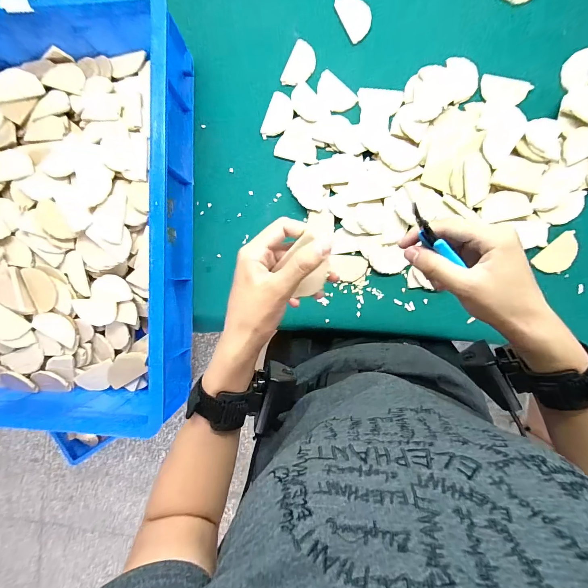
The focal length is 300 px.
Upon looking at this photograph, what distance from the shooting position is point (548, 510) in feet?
0.499

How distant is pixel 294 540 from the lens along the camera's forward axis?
5.96 inches

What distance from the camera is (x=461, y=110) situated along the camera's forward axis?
18.46 inches

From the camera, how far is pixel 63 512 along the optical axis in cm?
140.1

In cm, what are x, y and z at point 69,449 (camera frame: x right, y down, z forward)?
(-97.6, 67.6, 131.8)

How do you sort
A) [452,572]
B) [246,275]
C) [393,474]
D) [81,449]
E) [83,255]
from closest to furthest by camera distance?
[452,572], [393,474], [246,275], [83,255], [81,449]

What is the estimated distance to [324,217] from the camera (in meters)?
0.489

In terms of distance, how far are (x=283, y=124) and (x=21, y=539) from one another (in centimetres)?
221.9

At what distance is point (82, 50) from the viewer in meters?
0.482

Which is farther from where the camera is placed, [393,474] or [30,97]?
[30,97]

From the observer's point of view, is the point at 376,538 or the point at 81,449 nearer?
the point at 376,538

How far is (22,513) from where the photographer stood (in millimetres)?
1489

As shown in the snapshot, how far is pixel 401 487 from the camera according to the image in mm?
169

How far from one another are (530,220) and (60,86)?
29.74 inches

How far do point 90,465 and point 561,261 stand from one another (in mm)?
1827

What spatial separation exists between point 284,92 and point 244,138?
0.094 meters

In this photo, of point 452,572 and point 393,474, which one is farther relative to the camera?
point 393,474

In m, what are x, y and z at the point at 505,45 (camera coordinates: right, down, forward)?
(0.327, -0.383, 0.468)

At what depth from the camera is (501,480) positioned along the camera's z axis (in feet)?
0.544

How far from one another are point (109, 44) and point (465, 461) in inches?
27.89

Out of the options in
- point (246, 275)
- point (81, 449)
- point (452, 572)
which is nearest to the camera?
point (452, 572)

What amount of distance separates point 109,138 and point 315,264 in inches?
16.07

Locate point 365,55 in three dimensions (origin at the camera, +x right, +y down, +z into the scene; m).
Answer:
(0.115, -0.380, 0.483)
